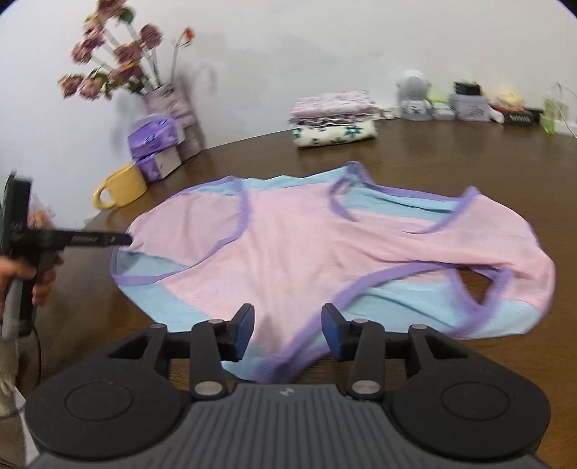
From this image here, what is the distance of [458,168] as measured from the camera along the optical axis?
328mm

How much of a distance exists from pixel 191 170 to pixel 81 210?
1.01 m

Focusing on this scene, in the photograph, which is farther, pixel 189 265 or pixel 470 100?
pixel 470 100

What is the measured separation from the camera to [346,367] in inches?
6.18

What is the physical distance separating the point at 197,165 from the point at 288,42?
0.42m

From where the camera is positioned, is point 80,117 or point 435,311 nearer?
point 435,311

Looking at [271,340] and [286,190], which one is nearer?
[271,340]

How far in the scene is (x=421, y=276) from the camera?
0.19 m

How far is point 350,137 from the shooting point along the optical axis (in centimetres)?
48.2

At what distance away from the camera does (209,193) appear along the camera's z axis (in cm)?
43.8

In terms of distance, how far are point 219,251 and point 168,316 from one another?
0.09m

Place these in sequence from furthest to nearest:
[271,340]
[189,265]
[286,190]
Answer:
[286,190], [189,265], [271,340]

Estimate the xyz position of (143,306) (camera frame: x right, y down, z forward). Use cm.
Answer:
(-15.1, 6.5, 24.7)

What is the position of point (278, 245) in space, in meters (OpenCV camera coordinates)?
(-0.010, 0.001, 0.273)

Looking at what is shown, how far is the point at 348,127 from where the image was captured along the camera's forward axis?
0.48 m

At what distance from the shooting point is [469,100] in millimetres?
492

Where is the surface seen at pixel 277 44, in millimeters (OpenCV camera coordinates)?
(-29, -536, 579)

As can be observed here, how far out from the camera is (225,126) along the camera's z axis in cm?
75.5

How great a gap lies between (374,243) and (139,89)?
0.77 m

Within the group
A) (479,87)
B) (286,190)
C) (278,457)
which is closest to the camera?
(278,457)

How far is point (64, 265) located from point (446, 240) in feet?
2.04

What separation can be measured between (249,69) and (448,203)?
0.66 meters

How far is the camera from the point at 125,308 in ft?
0.83
